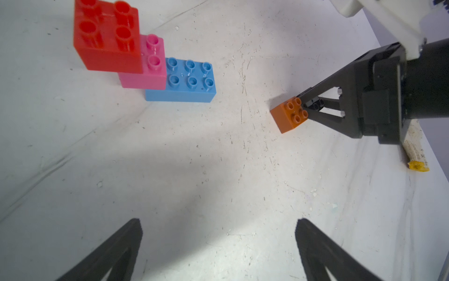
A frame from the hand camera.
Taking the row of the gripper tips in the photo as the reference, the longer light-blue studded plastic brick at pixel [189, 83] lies above it.
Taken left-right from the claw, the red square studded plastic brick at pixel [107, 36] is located 2.5 in left.
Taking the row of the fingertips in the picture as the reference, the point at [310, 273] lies below it.
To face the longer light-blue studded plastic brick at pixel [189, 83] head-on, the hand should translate 1.1 in left and 2.6 in up.
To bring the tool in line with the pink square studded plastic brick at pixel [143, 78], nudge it left.
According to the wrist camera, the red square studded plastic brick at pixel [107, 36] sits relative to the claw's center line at 3.8 in up.
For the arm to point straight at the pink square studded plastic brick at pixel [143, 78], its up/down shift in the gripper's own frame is 2.9 in up.
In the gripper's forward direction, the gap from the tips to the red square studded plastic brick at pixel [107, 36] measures 1.6 in.
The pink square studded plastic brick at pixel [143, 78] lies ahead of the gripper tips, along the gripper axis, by 2.3 in.
